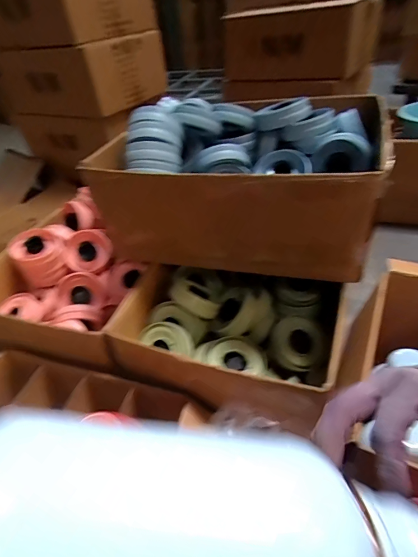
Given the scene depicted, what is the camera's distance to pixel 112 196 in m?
0.757

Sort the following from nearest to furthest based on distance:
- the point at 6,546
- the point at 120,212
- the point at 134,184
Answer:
the point at 6,546
the point at 134,184
the point at 120,212

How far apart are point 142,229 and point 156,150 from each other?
18.9 cm

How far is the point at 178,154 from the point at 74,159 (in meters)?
0.973

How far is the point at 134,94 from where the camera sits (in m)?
1.616

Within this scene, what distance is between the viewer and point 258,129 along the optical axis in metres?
0.912

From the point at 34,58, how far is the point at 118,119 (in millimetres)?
437

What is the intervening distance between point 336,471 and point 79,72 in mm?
1724

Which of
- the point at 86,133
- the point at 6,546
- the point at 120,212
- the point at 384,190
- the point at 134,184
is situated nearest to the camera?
the point at 6,546

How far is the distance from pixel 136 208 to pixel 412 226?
4.261 ft

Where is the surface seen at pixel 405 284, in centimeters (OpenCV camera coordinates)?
(45.1, 1.3, 76.7)

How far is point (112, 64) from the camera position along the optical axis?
150.5cm

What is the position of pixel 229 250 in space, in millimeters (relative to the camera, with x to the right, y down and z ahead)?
(45, -63, 746)

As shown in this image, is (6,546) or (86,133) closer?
(6,546)

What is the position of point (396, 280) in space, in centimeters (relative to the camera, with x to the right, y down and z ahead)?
(43.0, 0.4, 76.7)

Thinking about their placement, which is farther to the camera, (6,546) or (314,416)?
(314,416)

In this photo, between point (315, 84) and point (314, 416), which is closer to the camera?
point (314, 416)

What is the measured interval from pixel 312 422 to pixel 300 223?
1.195 ft

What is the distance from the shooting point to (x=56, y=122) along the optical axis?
1.629m

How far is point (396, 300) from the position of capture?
80.4 cm

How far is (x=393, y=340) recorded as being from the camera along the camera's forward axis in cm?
86.4

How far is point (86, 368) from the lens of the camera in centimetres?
76.8

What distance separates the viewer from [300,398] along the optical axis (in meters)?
0.570
